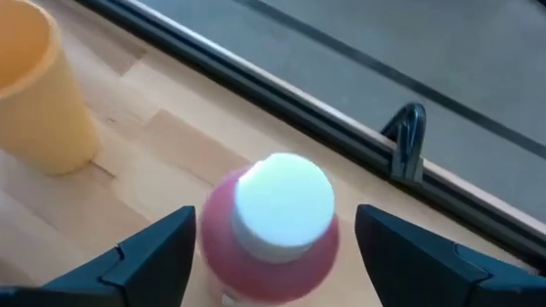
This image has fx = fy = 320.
Would pulling the pink bottle at (269, 234) toward the orange cup mean dragging it to the right in the image? Answer: No.
After a quarter turn clockwise, is the orange cup above or below the white cap at (284, 204)? Answer: Above.
If a waterline drawn on the image rose steadily from its bottom edge, which of the orange cup or the white cap at (284, 204) would it reach first? Answer: The white cap.
If this photo were converted to a disparity image with closer points shown lighter, which would be lighter, the white cap at (284, 204) or the orange cup? Answer: The white cap.
